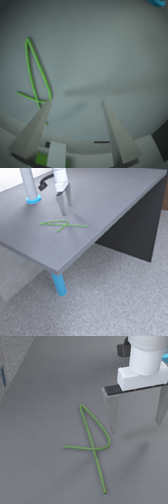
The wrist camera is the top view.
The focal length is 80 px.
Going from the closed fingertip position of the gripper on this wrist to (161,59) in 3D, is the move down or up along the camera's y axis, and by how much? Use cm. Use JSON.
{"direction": "up", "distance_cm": 9.8}

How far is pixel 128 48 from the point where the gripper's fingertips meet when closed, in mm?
142

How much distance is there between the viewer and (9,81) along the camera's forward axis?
13.3 cm

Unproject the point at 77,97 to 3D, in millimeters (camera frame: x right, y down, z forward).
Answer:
(-13, 29, 165)

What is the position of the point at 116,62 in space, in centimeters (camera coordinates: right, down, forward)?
(5.9, -3.9, 13.5)

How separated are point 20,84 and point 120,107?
0.834ft

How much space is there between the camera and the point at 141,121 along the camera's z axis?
10.03 inches

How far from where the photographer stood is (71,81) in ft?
0.48

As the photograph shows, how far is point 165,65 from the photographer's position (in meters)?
0.14

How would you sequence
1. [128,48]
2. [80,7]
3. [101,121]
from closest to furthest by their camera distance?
[80,7], [128,48], [101,121]

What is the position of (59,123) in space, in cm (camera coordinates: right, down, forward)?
(-7.2, 11.7, 20.7)

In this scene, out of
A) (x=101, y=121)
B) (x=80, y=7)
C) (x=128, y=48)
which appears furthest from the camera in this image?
(x=101, y=121)

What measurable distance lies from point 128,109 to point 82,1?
27.5 cm

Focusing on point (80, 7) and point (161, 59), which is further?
point (161, 59)

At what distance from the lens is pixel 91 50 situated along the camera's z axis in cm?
12.3

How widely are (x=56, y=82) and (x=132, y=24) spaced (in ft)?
0.61

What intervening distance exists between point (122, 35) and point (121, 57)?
42 mm

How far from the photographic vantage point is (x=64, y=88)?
153mm

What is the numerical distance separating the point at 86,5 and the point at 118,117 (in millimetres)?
283

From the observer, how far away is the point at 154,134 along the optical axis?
429 mm

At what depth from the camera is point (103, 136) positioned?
0.27 m

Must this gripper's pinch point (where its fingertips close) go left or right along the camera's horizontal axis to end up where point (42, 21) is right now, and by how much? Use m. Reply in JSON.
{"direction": "left", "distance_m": 0.054}

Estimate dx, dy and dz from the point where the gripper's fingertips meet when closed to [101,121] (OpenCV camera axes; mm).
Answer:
(67, 76, 75)

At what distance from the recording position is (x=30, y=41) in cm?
10.2

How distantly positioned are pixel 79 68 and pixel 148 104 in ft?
0.87

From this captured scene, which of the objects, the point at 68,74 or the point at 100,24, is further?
the point at 68,74
